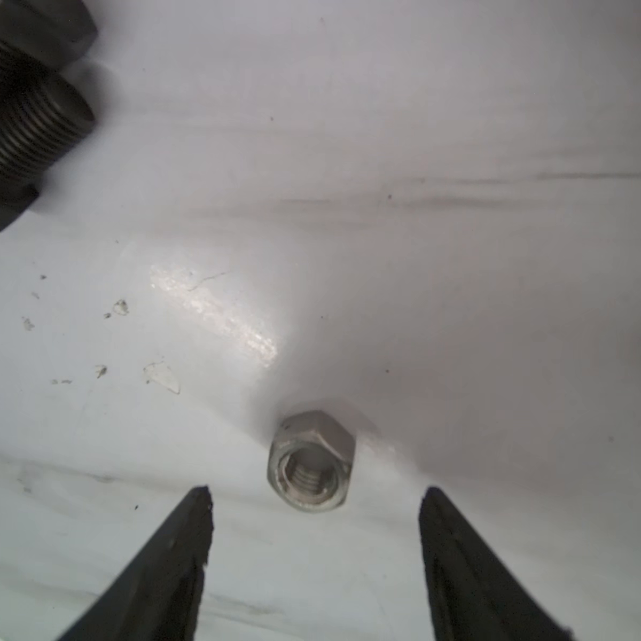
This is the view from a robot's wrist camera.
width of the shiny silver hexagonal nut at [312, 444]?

0.024 m

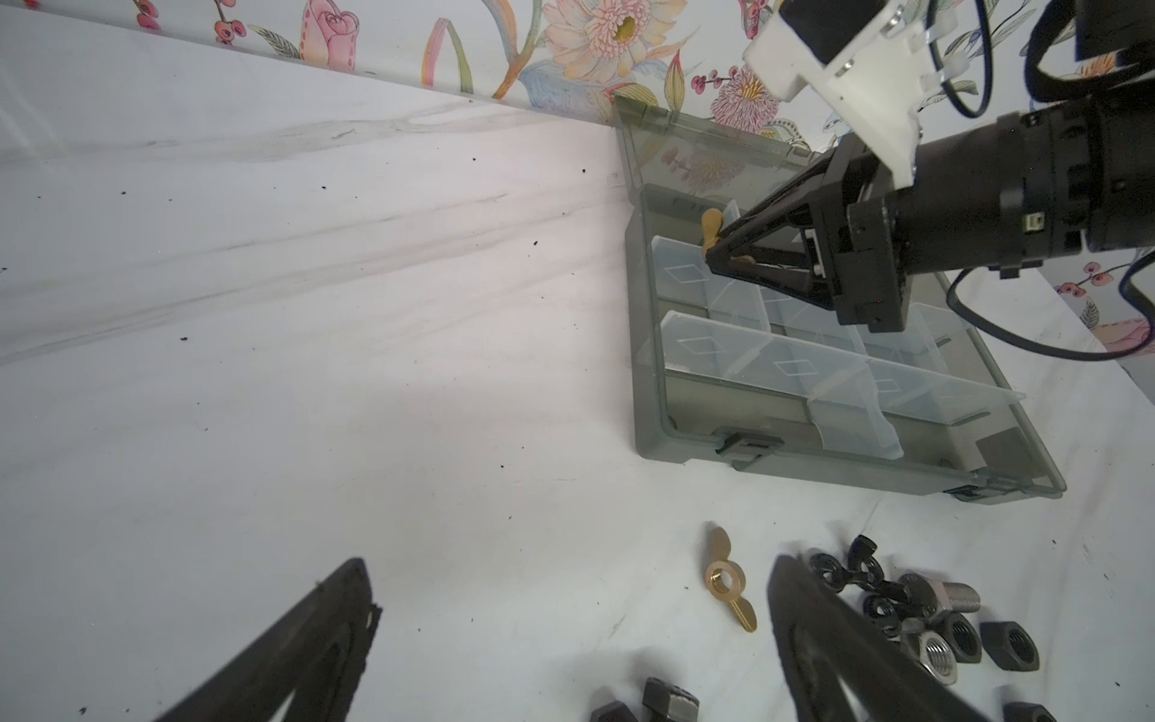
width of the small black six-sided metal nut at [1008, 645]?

0.032 m

